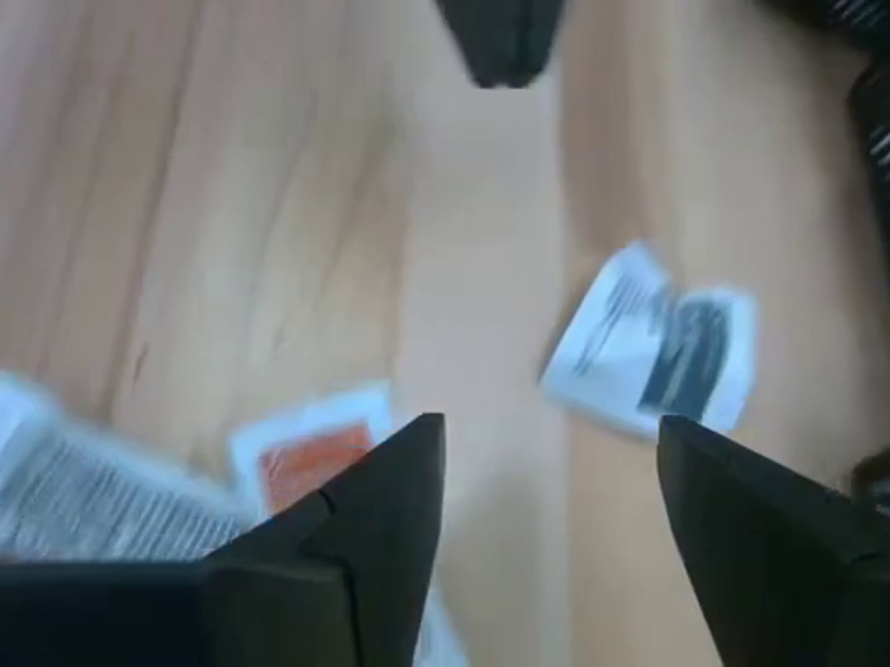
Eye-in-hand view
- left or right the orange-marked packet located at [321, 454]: Left
